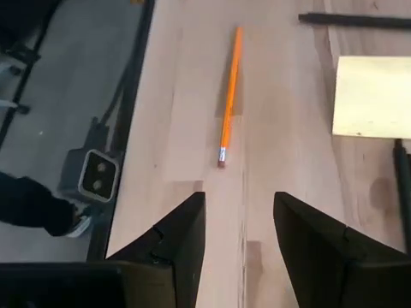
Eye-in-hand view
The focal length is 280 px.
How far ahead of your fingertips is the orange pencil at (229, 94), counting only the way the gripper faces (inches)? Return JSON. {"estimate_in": 8.1}
